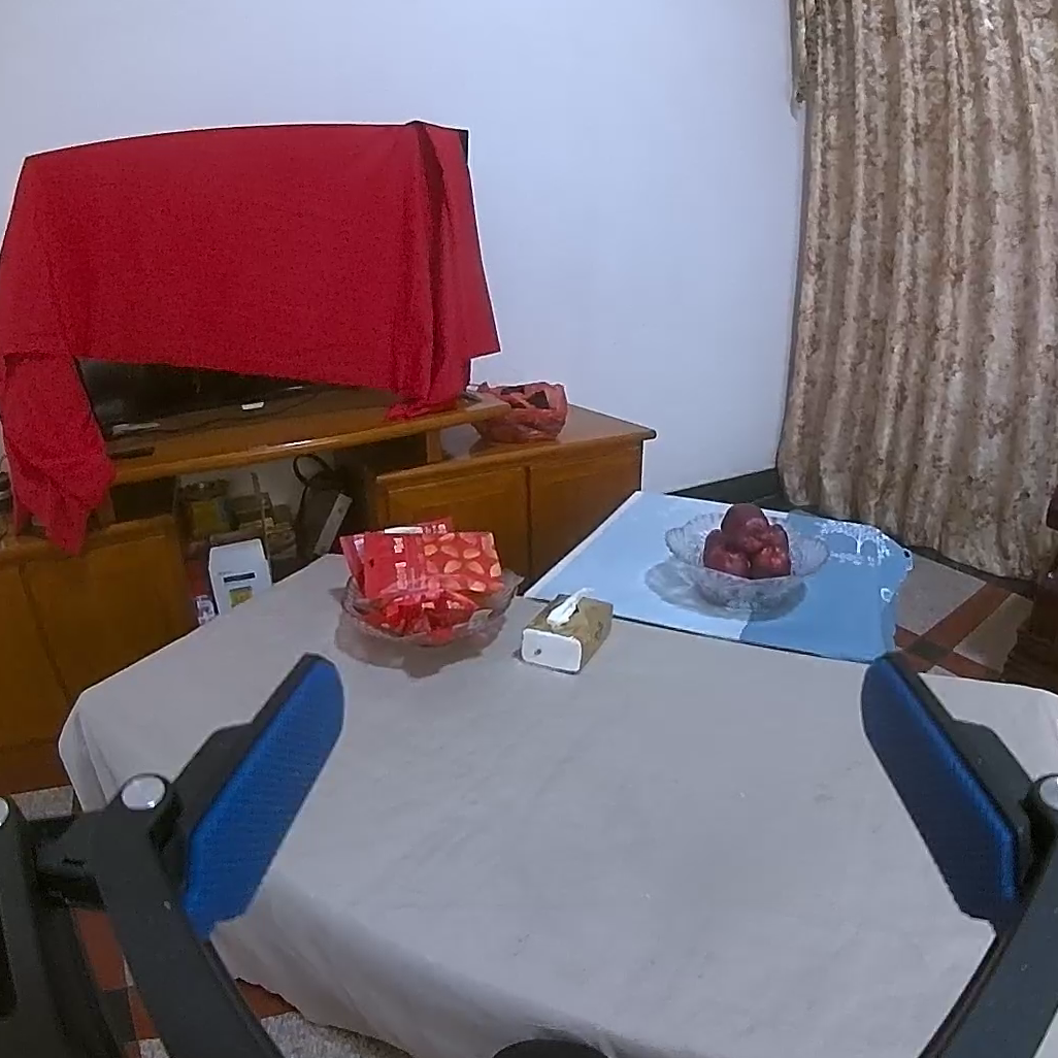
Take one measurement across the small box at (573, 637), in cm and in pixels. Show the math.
True size ≈ 9.0 cm
Opposite edges: (541, 612), (594, 653)
Size in the image = √((594 - 541)² + (653 - 612)²) = 67 px
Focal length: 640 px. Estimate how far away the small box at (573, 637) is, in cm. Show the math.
Distance = focal length · true size / size in the image = 640 · 9.0 / 67 = 86.0 cm
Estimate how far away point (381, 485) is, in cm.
141.4
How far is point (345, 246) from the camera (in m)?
1.286
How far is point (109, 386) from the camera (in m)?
1.129
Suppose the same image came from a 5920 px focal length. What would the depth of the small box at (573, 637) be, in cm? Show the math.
Distance = focal length · true size / size in the image = 5920 · 9.0 / 67 = 795.2 cm
